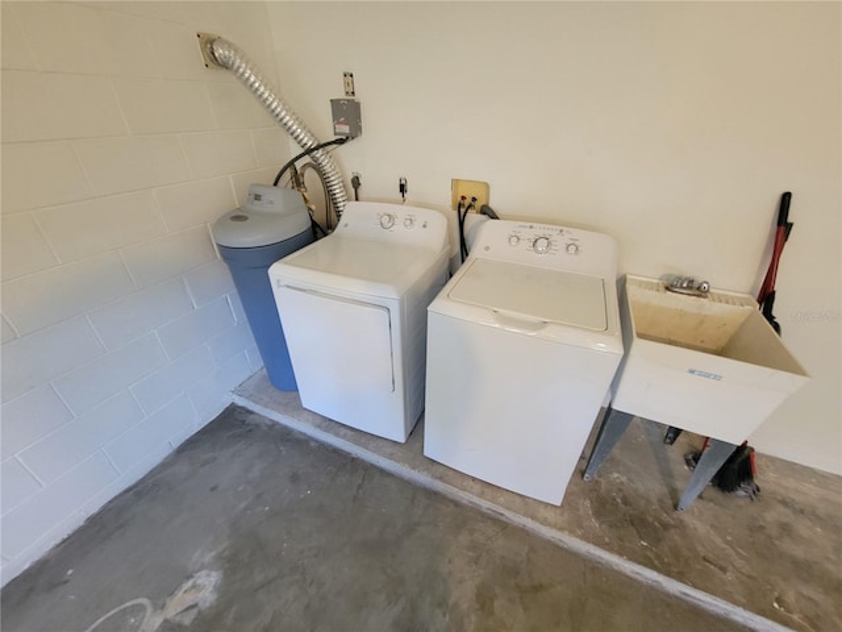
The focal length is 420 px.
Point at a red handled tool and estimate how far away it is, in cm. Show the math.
Pixel: (774, 262)
Endpoints: (768, 323), (787, 191)
Apparent size = √((787 - 768)² + (323 - 191)²) = 133 px
Real size ≈ 50.2 cm
Distance from the camera = focal length · real size / apparent size = 420 · 50.2 / 133 = 158.5 cm
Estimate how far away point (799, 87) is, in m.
1.40
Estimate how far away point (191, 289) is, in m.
1.94
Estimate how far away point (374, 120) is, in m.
2.03
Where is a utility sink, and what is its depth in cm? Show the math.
Pixel: (700, 362)
Endpoints: (624, 328), (787, 396)
Apparent size = √((787 - 624)² + (396 - 328)²) = 177 px
Real size ≈ 61.0 cm
Distance from the camera = focal length · real size / apparent size = 420 · 61.0 / 177 = 144.7 cm
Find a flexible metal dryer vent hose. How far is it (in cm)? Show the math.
Pixel: (280, 115)
Endpoints: (217, 37), (346, 203)
Apparent size = √((346 - 217)² + (203 - 37)²) = 210 px
Real size ≈ 95.7 cm
Distance from the camera = focal length · real size / apparent size = 420 · 95.7 / 210 = 191.4 cm
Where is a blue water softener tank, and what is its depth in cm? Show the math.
Pixel: (254, 258)
Endpoints: (259, 184), (275, 387)
Apparent size = √((275 - 259)² + (387 - 184)²) = 204 px
Real size ≈ 91.2 cm
Distance from the camera = focal length · real size / apparent size = 420 · 91.2 / 204 = 187.8 cm
